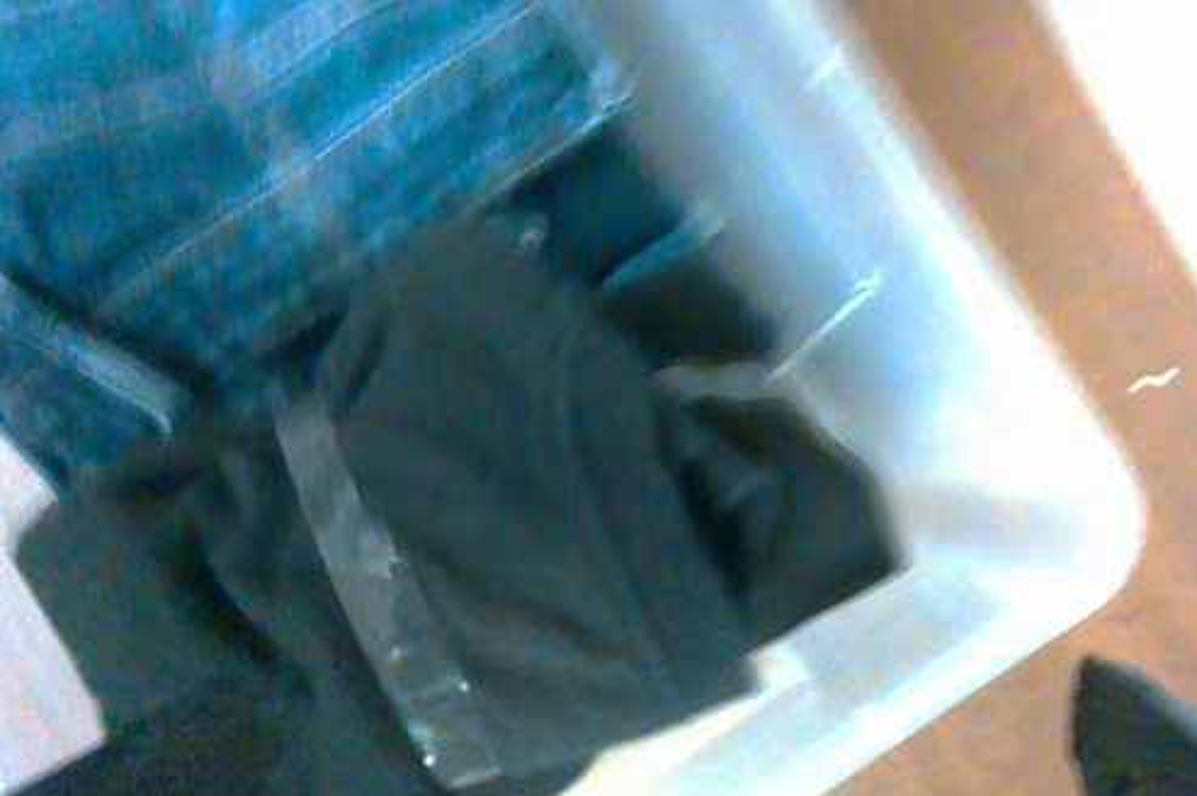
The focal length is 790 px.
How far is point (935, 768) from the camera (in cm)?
34.2
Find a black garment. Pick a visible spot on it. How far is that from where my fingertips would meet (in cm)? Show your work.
Where the fingertips would meet: at (632, 723), depth ≈ 9.5 cm
Black garment: at (547, 489), depth ≈ 18.0 cm
Forward = object depth − fingertip depth = 18.0 − 9.5 = 8.5 cm
Right of the fingertips ≈ -2.0 cm
Down from the fingertips ≈ -2.2 cm
Distance = √(forward² + right² + down²) = √(8.5² + (-2.0)² + (-2.2)²) = 9.0 cm
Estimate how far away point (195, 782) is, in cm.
7.8
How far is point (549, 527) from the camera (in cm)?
17.8
